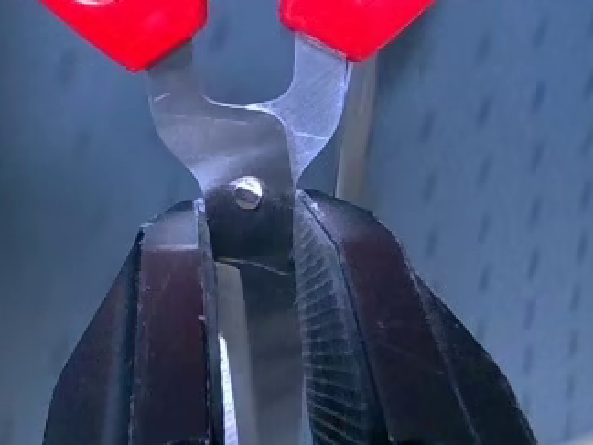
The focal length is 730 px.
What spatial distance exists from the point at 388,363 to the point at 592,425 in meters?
0.350

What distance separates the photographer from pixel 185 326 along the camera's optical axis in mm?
70

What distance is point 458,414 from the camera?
2.61 inches

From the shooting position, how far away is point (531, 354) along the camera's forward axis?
34.5 cm

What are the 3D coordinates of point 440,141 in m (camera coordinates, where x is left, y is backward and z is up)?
(-0.052, -0.277, 0.030)

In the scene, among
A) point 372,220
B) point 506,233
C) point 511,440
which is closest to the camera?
point 511,440

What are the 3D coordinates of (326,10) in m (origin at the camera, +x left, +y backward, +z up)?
(-0.004, -0.091, 0.027)

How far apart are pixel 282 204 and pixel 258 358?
0.079 ft

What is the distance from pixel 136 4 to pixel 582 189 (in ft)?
0.885

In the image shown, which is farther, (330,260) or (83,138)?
(83,138)

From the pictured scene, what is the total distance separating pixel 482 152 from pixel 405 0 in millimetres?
203

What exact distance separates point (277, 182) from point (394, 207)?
0.182 meters

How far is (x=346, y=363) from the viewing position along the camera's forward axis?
73 mm

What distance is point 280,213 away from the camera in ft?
0.342

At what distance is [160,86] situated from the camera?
0.095m

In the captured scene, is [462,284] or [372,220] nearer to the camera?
[372,220]

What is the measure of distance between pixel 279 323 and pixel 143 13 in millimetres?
49

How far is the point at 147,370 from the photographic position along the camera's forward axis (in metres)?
0.066

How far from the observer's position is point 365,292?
76 mm

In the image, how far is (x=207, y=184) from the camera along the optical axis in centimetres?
10.2

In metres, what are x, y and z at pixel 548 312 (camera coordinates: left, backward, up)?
(-0.108, -0.339, -0.038)

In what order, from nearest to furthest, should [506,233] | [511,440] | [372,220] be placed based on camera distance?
[511,440]
[372,220]
[506,233]
